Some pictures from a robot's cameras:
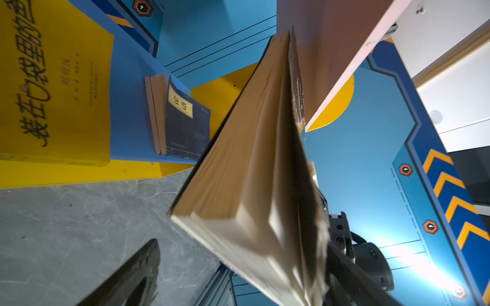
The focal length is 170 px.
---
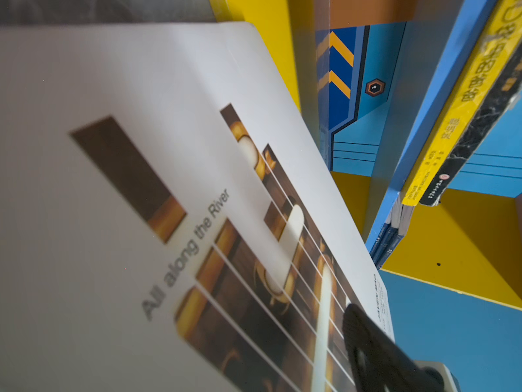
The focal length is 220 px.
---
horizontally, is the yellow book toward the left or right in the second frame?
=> Right.
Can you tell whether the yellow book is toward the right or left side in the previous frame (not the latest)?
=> Left.
